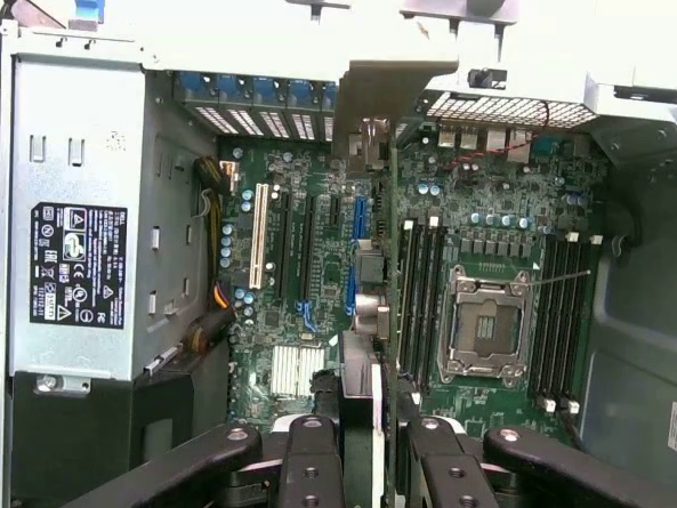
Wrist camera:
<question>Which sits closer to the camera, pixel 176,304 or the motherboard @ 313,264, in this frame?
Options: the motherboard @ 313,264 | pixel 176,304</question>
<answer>pixel 176,304</answer>
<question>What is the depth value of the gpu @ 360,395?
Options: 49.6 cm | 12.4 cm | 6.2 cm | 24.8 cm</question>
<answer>12.4 cm</answer>
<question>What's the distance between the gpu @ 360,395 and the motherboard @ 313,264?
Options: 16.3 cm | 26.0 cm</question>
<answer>26.0 cm</answer>
